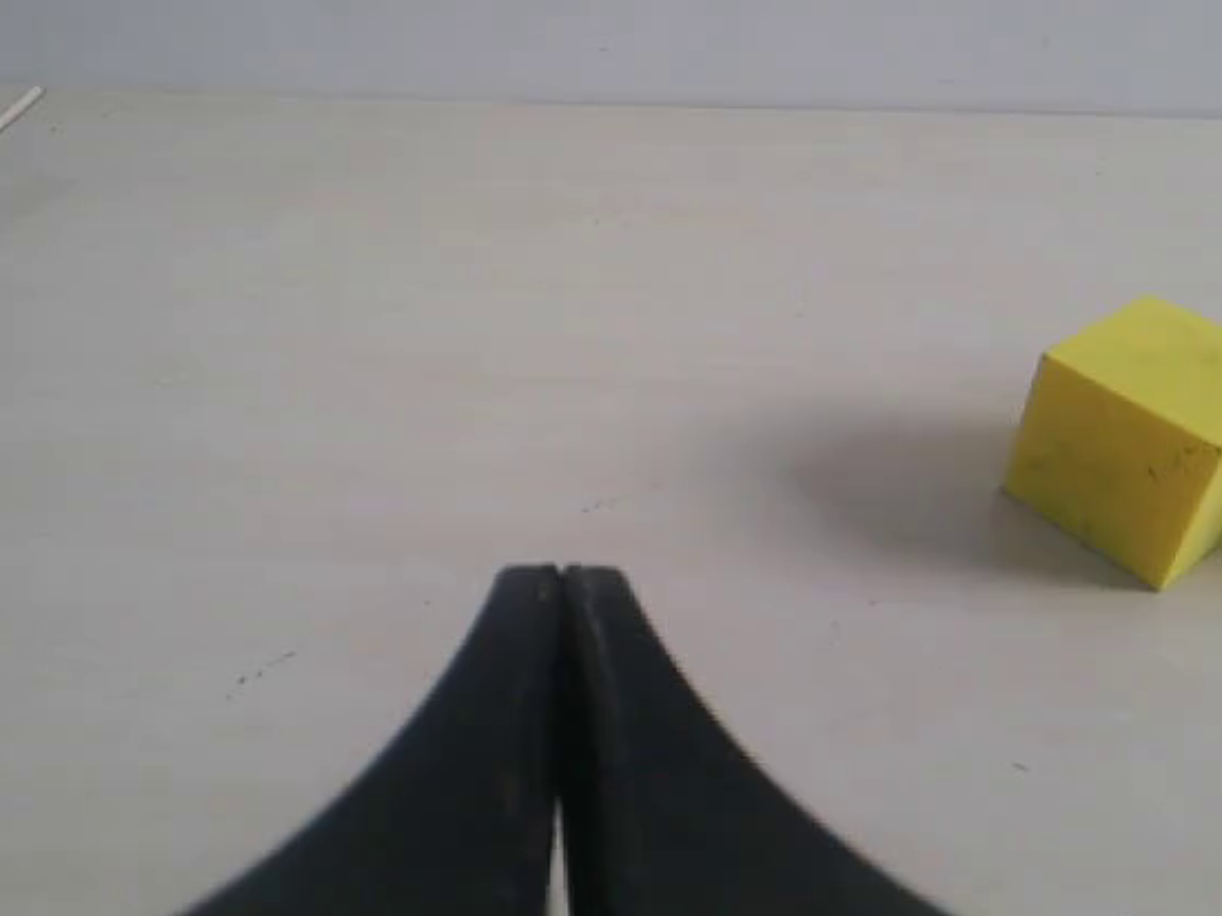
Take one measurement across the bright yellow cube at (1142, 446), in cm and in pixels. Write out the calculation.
Actual span ≈ 8.4 cm
Opposite edges: (1080, 542), (1220, 327)
Span in pixels = sqrt((1220 - 1080)^2 + (542 - 327)^2) = 257 px
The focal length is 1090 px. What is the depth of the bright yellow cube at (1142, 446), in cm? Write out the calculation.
Depth = focal length * actual span / span in pixels = 1090 * 8.4 / 257 = 35.6 cm
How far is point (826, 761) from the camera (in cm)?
30.1
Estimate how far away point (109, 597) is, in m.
0.348
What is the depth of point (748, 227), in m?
0.544
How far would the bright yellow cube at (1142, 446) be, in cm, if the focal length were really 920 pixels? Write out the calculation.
Depth = focal length * actual span / span in pixels = 920 * 8.4 / 257 = 30.1 cm
